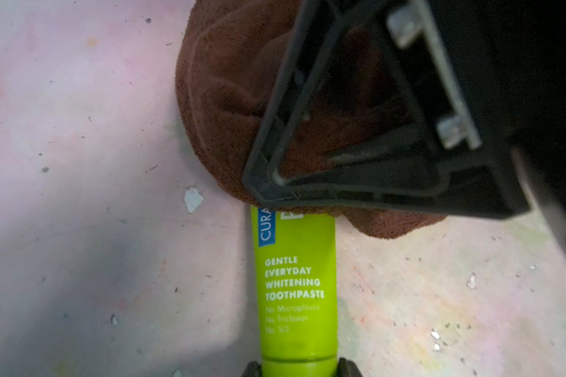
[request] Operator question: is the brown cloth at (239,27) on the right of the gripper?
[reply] no
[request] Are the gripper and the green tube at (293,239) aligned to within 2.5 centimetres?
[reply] no
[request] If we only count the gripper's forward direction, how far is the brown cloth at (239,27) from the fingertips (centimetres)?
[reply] 6.1 centimetres
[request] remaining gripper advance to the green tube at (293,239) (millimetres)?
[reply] 14 millimetres
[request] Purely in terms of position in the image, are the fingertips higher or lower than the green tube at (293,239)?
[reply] lower
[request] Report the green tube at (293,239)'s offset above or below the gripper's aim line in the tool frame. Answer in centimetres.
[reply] up 4.1 centimetres
